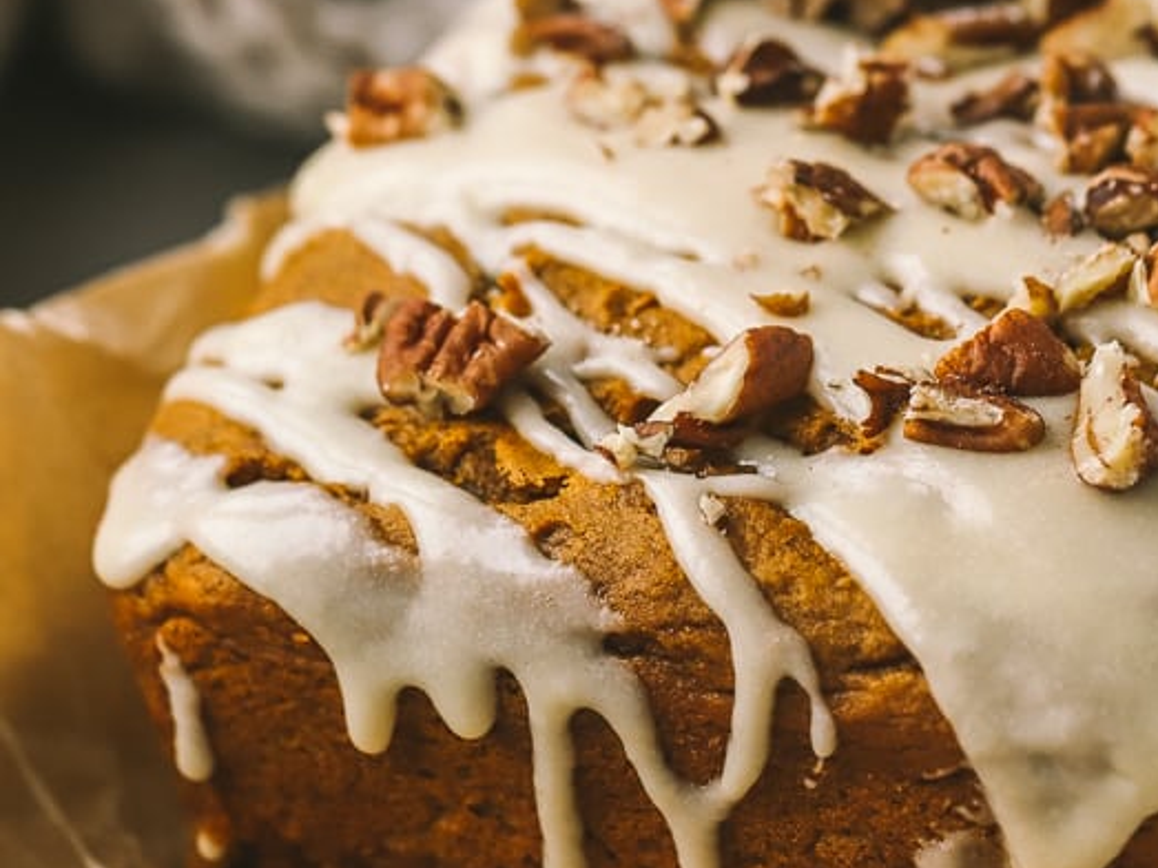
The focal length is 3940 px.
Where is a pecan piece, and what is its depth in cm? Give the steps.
Pixel: (450, 355)
Edge pixels: (375, 362), (543, 348)
Size in pixels = sqrt((543 - 375)**2 + (362 - 348)**2) = 169 px
True size ~ 1.6 cm
Depth = focal length * true size / size in pixels = 3940 * 1.6 / 169 = 37.3 cm
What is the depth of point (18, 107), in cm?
60.2
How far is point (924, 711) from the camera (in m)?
0.356
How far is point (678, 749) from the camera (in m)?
0.368
